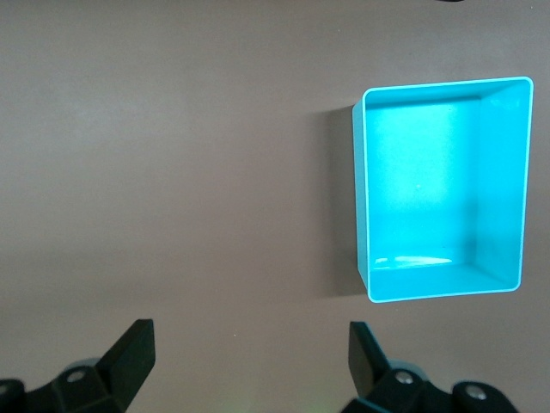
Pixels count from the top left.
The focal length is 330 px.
[INFO] the turquoise rectangular plastic bin at (443, 190) z-depth: 0.593 meters
[INFO] distance camera to the spot at pixel (39, 160): 0.573 meters
[INFO] depth of the spot at pixel (115, 20): 0.534 meters
[INFO] sensor-to-spot at pixel (480, 58) distance: 0.553 meters
